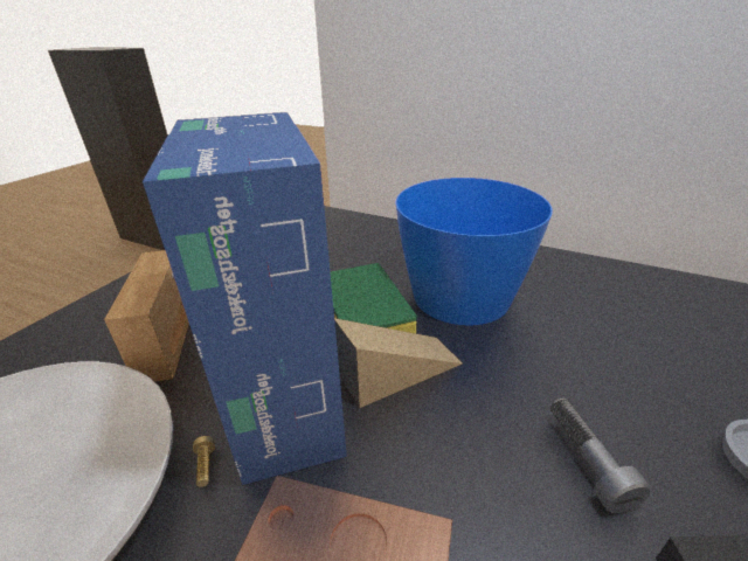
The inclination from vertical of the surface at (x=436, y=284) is 12 degrees.
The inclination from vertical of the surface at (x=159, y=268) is 89 degrees.
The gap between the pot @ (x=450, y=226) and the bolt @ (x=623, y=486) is 0.117 m.
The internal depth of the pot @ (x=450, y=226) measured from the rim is 0.112 m.
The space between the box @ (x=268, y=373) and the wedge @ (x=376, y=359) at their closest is 0.012 m.
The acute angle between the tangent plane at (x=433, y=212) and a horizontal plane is 80 degrees.
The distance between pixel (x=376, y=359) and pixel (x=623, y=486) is 0.179 m.
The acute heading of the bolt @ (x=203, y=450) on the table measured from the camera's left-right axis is 73 degrees.
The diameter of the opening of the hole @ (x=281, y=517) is 0.015 m.
